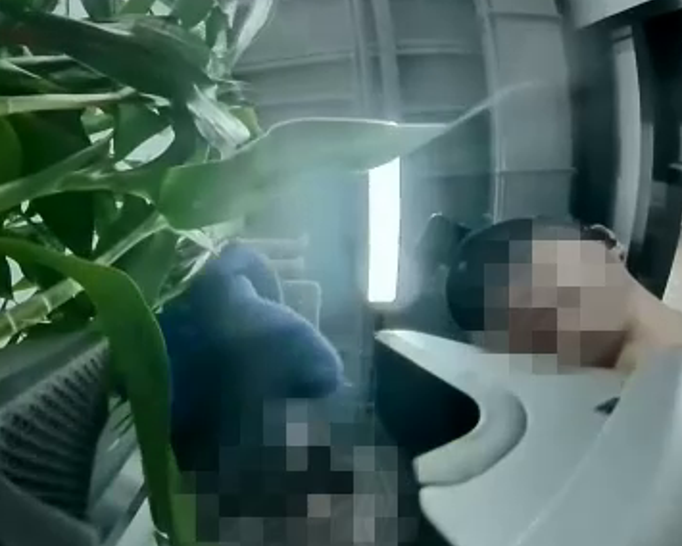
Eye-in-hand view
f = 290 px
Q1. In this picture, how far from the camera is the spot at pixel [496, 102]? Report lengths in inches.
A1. 66.1

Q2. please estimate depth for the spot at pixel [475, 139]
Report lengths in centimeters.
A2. 212.4

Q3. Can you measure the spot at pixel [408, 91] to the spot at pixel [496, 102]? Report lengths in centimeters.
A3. 64.6

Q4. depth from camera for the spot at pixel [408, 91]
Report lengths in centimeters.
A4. 195.8

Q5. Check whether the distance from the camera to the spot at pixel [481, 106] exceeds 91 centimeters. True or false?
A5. true

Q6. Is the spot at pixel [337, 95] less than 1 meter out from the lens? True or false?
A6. false

